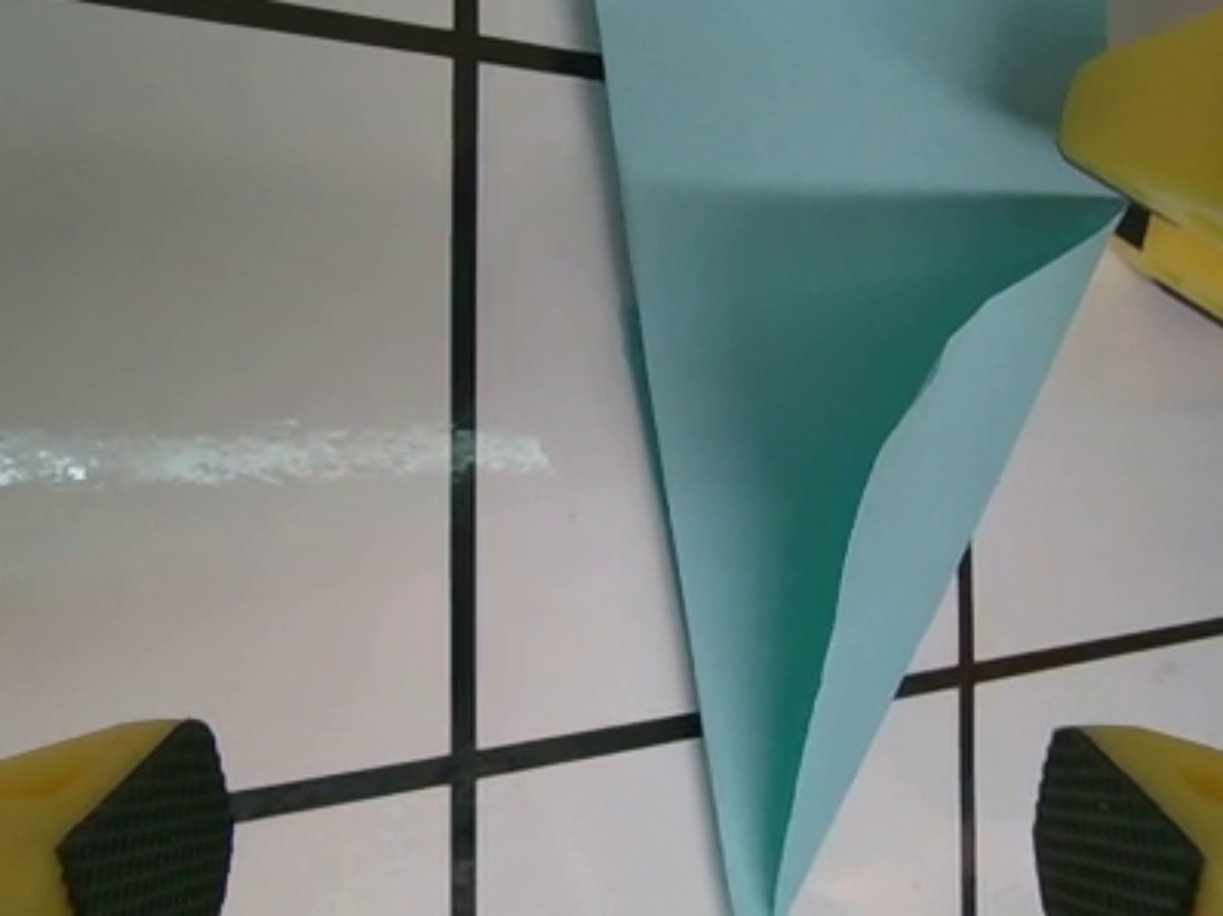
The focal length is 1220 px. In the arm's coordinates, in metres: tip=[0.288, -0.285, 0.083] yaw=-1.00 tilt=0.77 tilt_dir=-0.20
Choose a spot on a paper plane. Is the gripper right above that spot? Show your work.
Paper plane: pixel (840, 213)
Where the gripper would land: (302, 637)
Gap right in the picture ≈ 0.086 m
Gap up in the picture ≈ 0.061 m
Picture right, in the arm's axes = (cos(yaw), sin(yaw)) = (cos(-1.00), sin(-1.00)) = (0.540, -0.841)
Picture up, in the arm's axes = (-sin(yaw), cos(yaw)) = (0.841, 0.540)
Move = gap right * picture right + gap up * picture up = 0.086 * (0.540, -0.841) + 0.061 * (0.841, 0.540) = (0.098, -0.039) m
Target = tip + move = (0.288, -0.285) + (0.098, -0.039) = (0.386, -0.324) m
Distance to move = sqrt(0.098^2 + (-0.039)^2) = 0.105 m
Lined up (within 0.02 m)? 0.105 >= 0.02, so no
